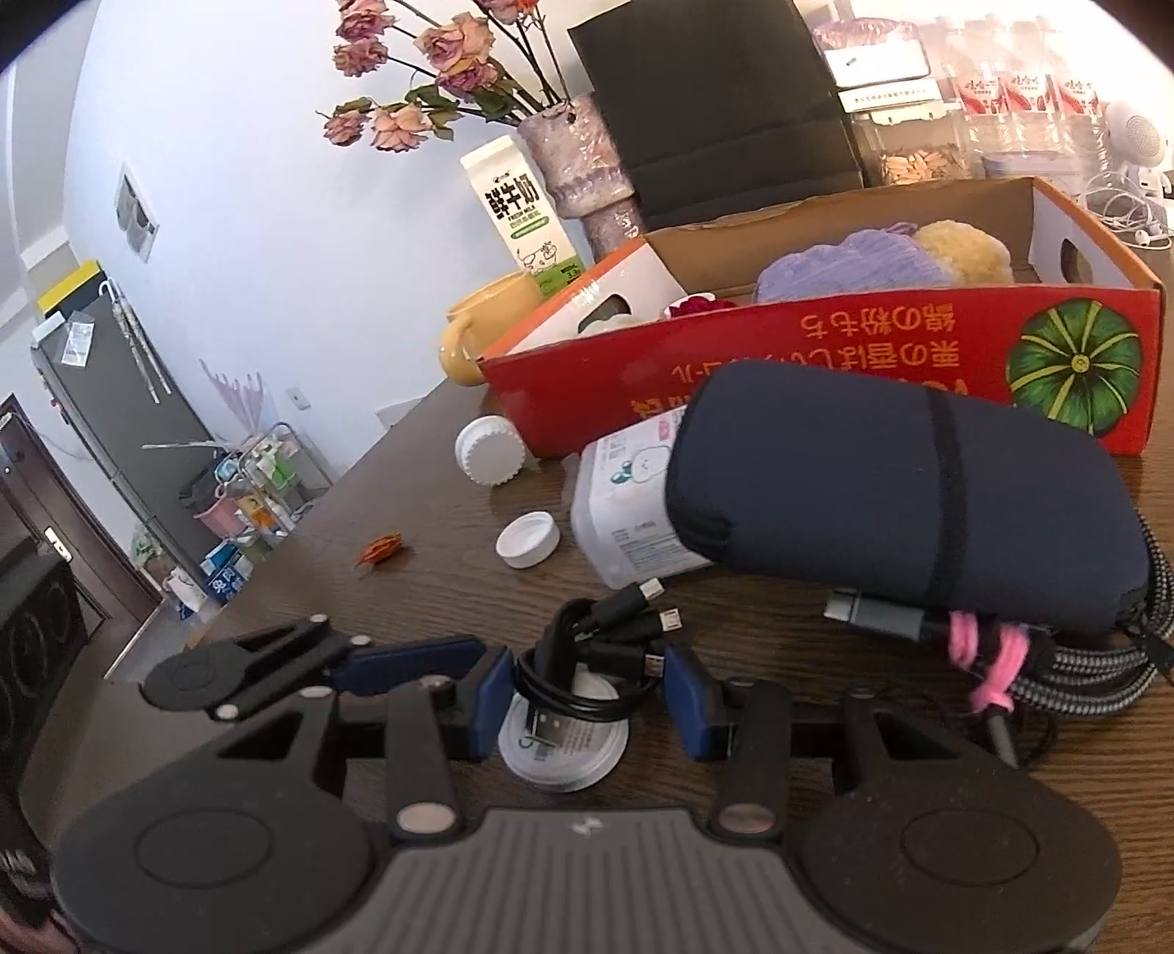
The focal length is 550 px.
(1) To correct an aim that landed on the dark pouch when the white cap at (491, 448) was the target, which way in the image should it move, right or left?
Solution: Left.
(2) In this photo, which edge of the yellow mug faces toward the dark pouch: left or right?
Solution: Right.
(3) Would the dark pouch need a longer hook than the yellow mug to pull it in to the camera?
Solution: No.
